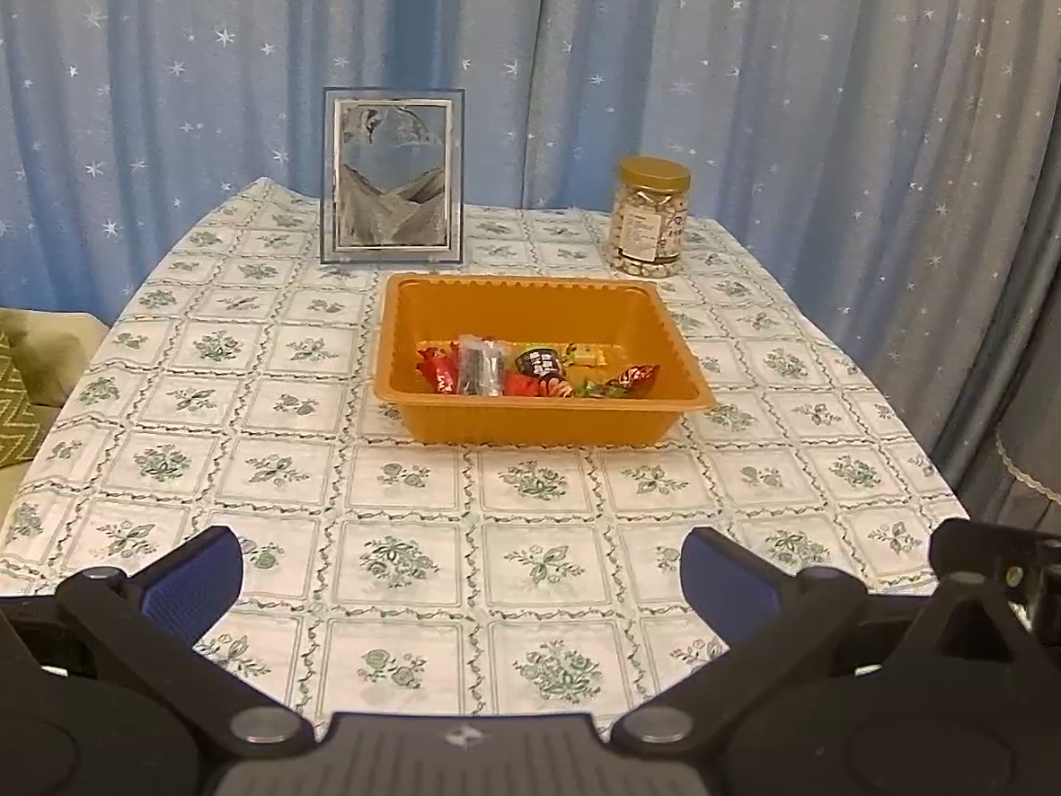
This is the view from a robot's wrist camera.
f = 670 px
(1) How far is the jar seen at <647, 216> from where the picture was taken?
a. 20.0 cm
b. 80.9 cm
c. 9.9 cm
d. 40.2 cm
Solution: b. 80.9 cm
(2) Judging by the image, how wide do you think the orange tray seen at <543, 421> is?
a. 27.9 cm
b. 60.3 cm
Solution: a. 27.9 cm
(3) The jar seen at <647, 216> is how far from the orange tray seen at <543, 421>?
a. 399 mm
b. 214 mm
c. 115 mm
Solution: a. 399 mm
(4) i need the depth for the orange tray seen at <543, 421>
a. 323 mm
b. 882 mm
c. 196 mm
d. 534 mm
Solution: d. 534 mm
